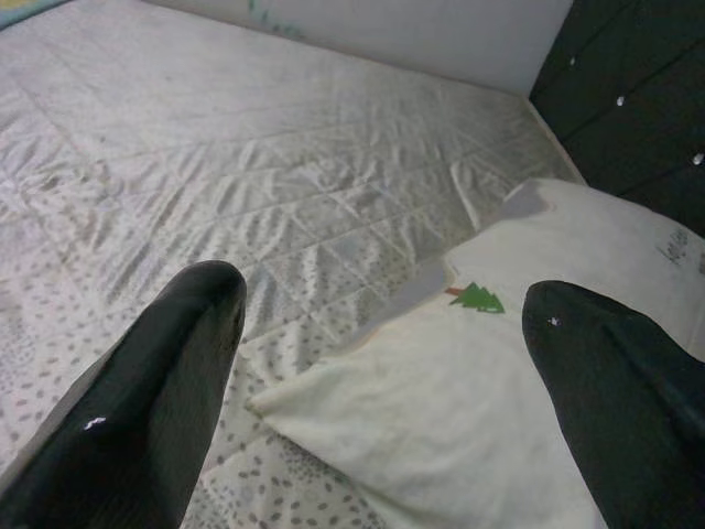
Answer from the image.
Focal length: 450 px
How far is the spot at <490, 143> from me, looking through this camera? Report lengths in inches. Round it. 41 inches
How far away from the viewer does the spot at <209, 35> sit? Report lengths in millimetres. 1127 millimetres
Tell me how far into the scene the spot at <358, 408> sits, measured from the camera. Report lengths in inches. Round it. 15 inches
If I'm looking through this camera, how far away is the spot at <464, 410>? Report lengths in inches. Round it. 13 inches
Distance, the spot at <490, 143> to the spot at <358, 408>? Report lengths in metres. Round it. 0.83 metres
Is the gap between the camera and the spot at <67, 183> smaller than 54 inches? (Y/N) Y
